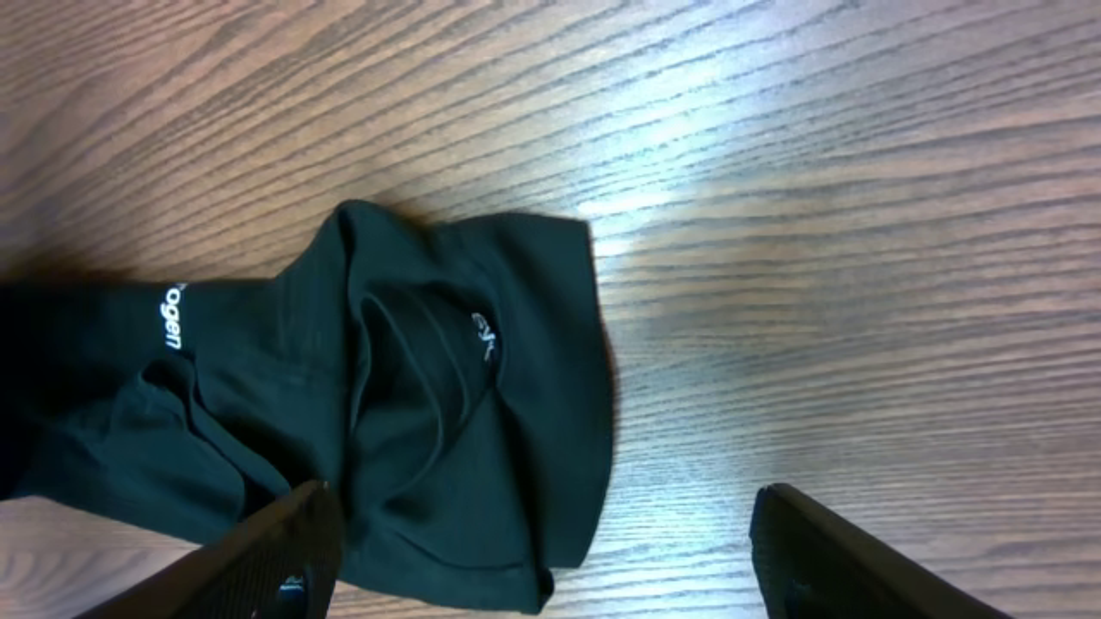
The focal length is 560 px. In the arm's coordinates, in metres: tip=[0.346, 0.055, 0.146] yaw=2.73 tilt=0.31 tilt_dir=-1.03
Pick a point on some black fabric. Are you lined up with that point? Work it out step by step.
Black fabric: pixel (391, 372)
Where the gripper would land: (638, 302)
Error right in the picture ≈ -0.107 m
Error up in the picture ≈ -0.033 m
Picture right, in the arm's axes = (cos(yaw), sin(yaw)) = (cos(2.73), sin(2.73)) = (-0.916, 0.400)
Picture up, in the arm's axes = (-sin(yaw), cos(yaw)) = (-0.400, -0.916)
Move = error right · picture right + error up · picture up = -0.107 · (-0.916, 0.400) + (-0.033) · (-0.400, -0.916) = (0.111, -0.013) m
Goal = tip + move = (0.346, 0.055) + (0.111, -0.013) = (0.457, 0.042) m
Distance to move = √(0.111² + (-0.013)²) = 0.112 m
Lined up (within 0.02 m)? 0.112 ≥ 0.02, so no
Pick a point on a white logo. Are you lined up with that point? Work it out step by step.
White logo: pixel (169, 308)
Where the gripper would land: (638, 302)
Error right in the picture ≈ -0.244 m
Error up in the picture ≈ -0.017 m
Picture right, in the arm's axes = (cos(yaw), sin(yaw)) = (cos(2.73), sin(2.73)) = (-0.916, 0.400)
Picture up, in the arm's axes = (-sin(yaw), cos(yaw)) = (-0.400, -0.916)
Move = error right · picture right + error up · picture up = -0.244 · (-0.916, 0.400) + (-0.017) · (-0.400, -0.916) = (0.230, -0.082) m
Goal = tip + move = (0.346, 0.055) + (0.230, -0.082) = (0.576, -0.027) m
Distance to move = √(0.230² + (-0.082)²) = 0.244 m
Lined up (within 0.02 m)? 0.244 ≥ 0.02, so no
